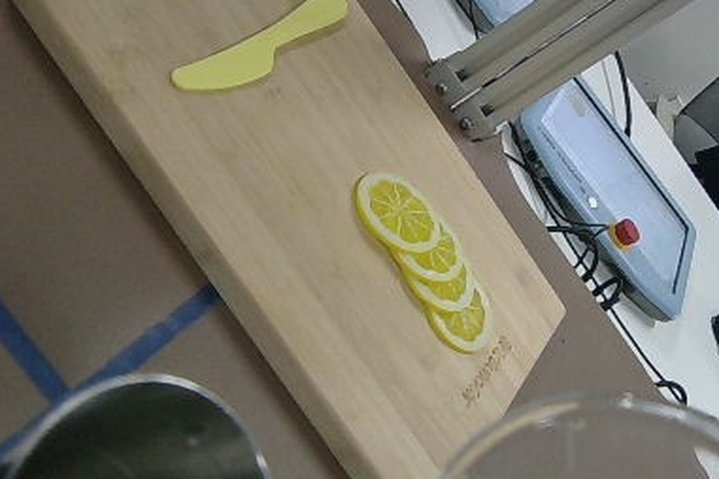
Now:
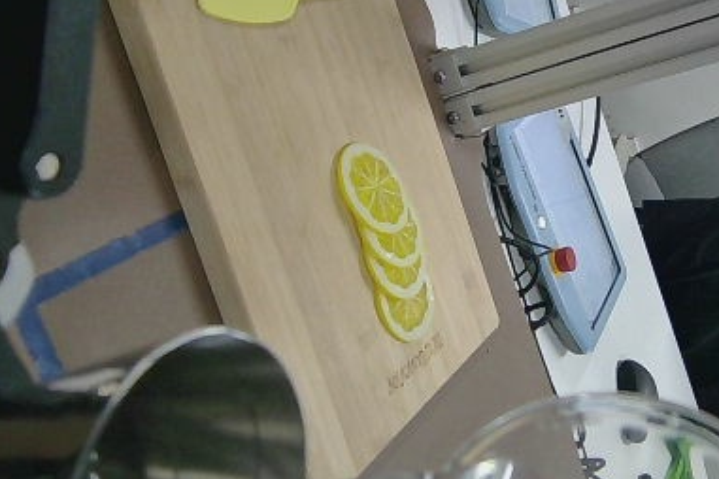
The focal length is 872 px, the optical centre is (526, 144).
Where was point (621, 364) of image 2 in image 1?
[716, 320]
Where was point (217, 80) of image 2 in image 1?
[212, 150]
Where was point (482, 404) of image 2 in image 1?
[570, 393]
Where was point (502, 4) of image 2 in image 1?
[497, 3]
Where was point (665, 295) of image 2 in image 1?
out of view
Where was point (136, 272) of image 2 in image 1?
[180, 353]
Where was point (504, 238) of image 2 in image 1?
[558, 227]
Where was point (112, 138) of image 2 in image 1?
[123, 233]
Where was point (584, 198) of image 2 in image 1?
[630, 167]
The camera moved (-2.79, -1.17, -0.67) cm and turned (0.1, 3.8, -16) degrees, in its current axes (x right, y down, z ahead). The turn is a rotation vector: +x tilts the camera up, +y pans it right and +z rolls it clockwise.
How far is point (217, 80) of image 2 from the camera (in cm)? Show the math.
Same point in image 1: (212, 150)
Lens distortion: small
Without the rotation = (212, 150) rotated by (-0.1, -3.8, 16) degrees = (156, 54)
Disparity in x = 156 - 217 = -61 px
Pixels from centre = 156 - 526 = -370 px
Depth = (focal length × move right - pixels from centre × move ahead) / disparity = (872 × (-2.79) - (-370) × (-0.67)) / (-61) = (-2432.88 - 247.9) / (-61) = -2680.78 / (-61) = 43.9 cm
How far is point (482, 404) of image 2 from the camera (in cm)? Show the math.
Same point in image 1: (570, 393)
Lens distortion: small
Without the rotation = (570, 393) rotated by (-0.1, -3.8, 16) degrees = (442, 389)
Disparity in x = 442 - 482 = -40 px
Pixels from centre = 442 - 526 = -84 px
Depth = (focal length × move right - pixels from centre × move ahead) / disparity = (872 × (-2.79) - (-84) × (-0.67)) / (-40) = (-2432.88 - 56.28) / (-40) = -2489.16 / (-40) = 62.2 cm
